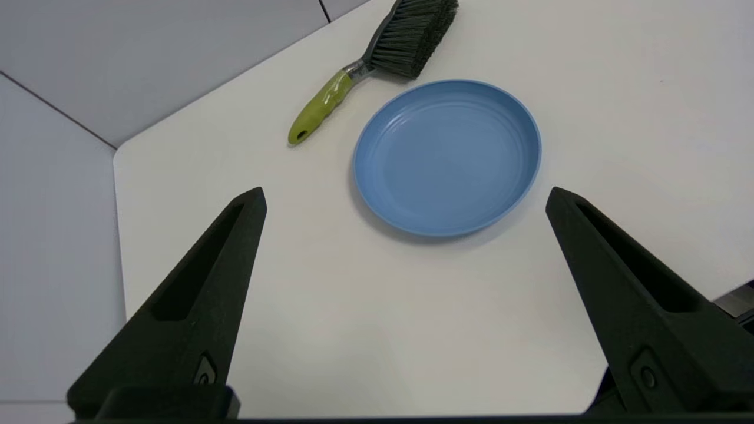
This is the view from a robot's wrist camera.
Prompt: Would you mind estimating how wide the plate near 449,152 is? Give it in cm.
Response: 19.7 centimeters

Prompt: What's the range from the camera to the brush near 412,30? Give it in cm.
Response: 47.9 centimeters

